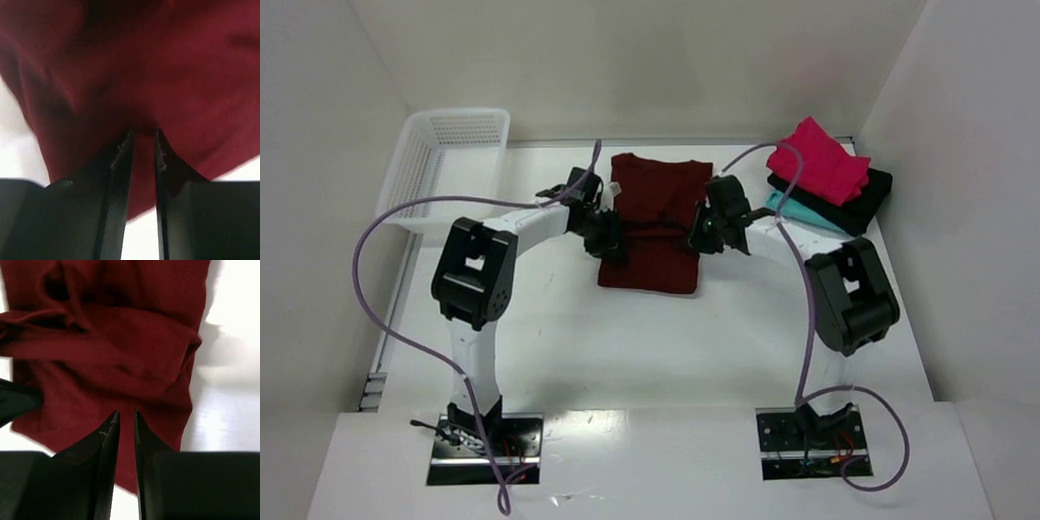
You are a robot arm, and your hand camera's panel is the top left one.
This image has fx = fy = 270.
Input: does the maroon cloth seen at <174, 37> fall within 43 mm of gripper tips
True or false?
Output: False
